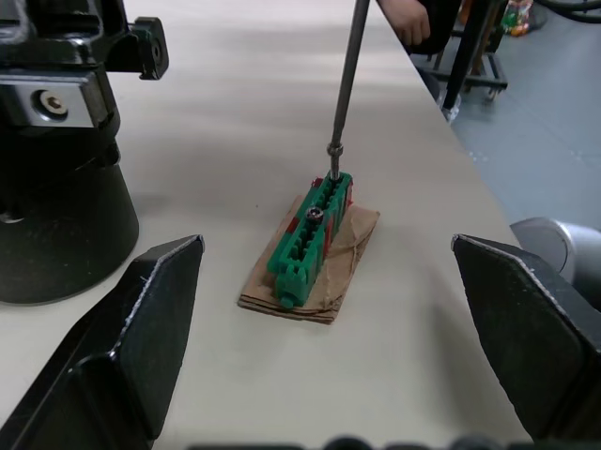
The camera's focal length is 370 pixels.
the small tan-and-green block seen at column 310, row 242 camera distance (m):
0.101
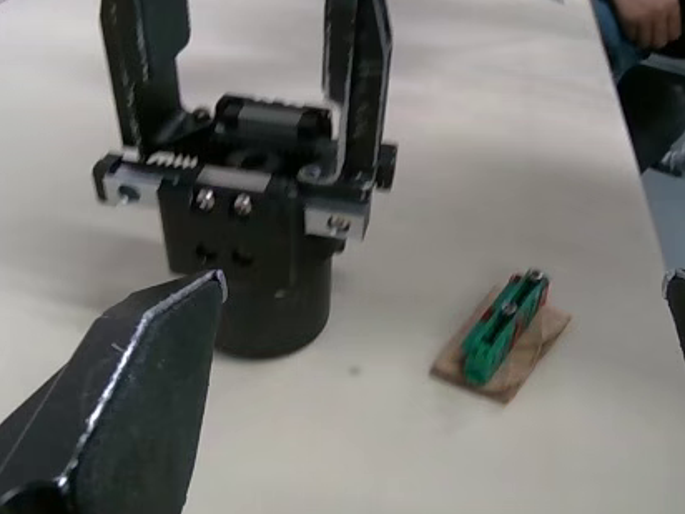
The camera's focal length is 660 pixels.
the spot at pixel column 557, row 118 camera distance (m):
0.350
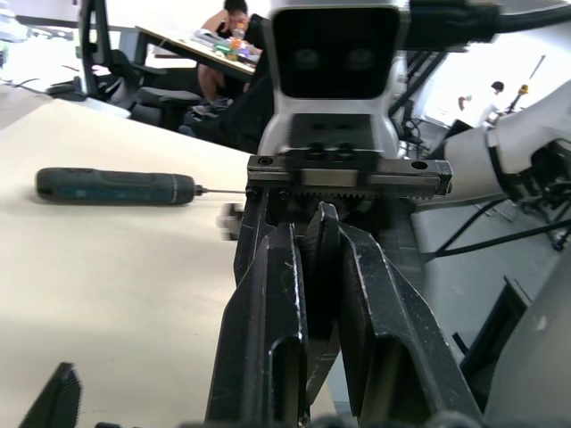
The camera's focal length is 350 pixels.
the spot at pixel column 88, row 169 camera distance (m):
0.386
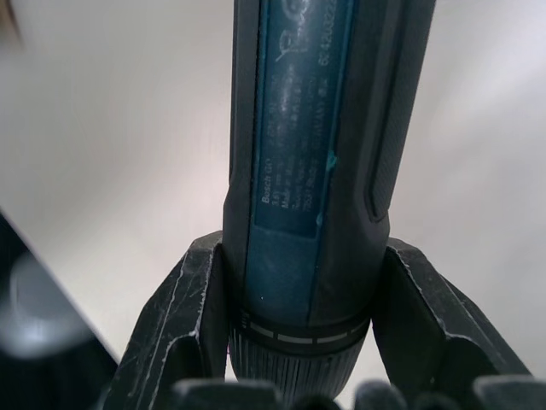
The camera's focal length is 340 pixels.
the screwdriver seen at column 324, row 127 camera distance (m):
0.057
